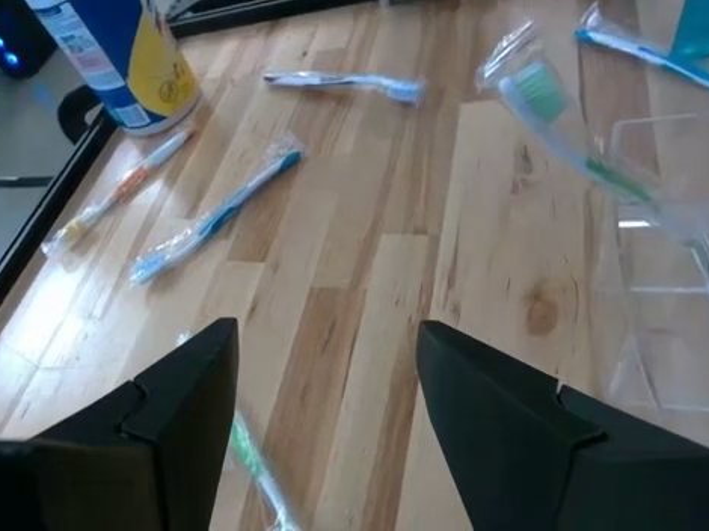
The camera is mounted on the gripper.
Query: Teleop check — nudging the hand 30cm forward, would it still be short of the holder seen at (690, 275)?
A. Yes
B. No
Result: B
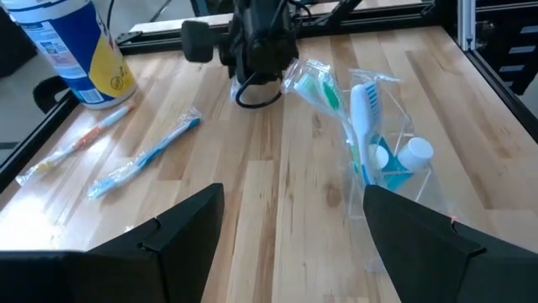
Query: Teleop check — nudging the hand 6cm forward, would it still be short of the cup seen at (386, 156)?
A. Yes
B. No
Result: A
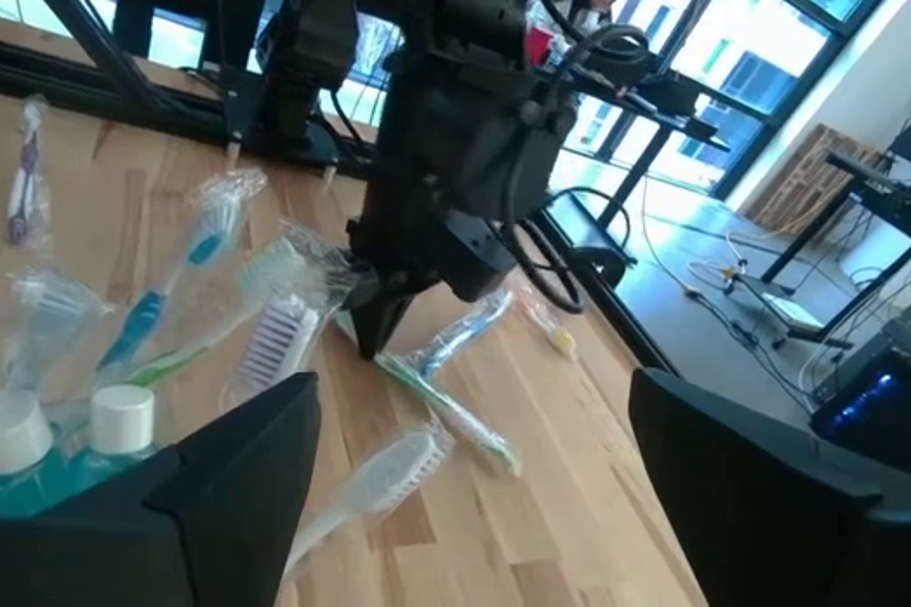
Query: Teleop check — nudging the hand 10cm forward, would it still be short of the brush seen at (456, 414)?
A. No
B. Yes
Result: B
